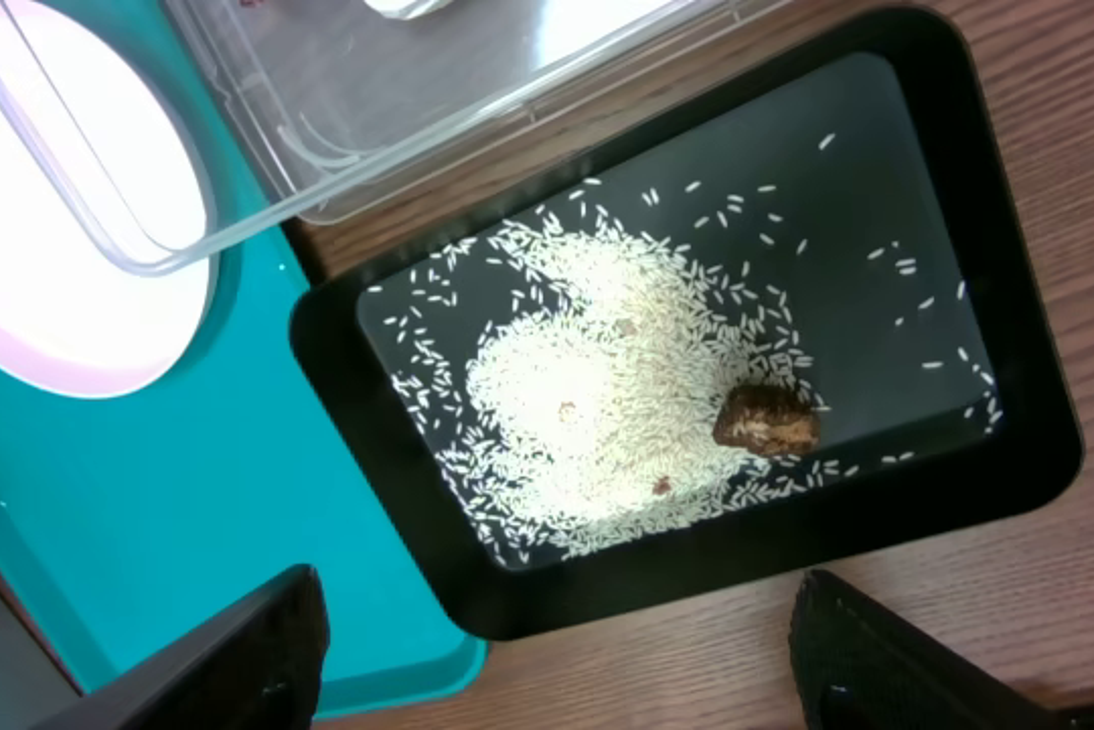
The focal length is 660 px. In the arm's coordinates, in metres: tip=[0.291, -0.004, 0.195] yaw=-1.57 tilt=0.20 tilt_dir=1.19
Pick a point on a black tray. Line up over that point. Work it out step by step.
Black tray: at (900, 183)
Where the gripper would land: (646, 285)
Gap right in the picture ≈ 0.093 m
Gap up in the picture ≈ 0.044 m
Picture right, in the arm's axes = (cos(yaw), sin(yaw)) = (cos(-1.57), sin(-1.57)) = (0.001, -1.000)
Picture up, in the arm's axes = (-sin(yaw), cos(yaw)) = (1.000, 0.001)
Move = gap right · picture right + gap up · picture up = 0.093 · (0.001, -1.000) + 0.044 · (1.000, 0.001) = (0.044, -0.093) m
Goal = tip + move = (0.291, -0.004) + (0.044, -0.093) = (0.335, -0.097) m
Length of the move = √(0.044² + (-0.093)²) = 0.103 m
Lined up to begin with (within 0.02 m)? 0.103 ≥ 0.02, so no
